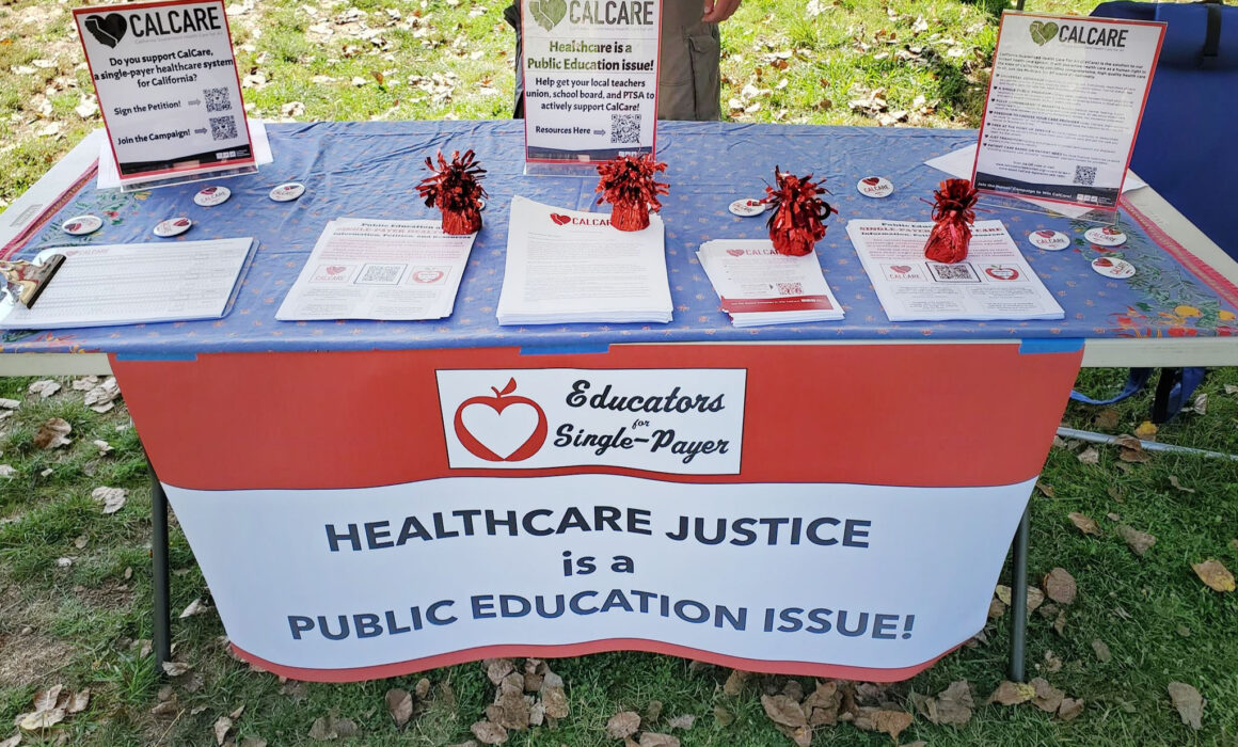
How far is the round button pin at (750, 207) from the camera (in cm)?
184.2
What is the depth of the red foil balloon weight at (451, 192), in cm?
170.2
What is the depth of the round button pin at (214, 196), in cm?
187.6
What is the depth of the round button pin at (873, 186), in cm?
193.1
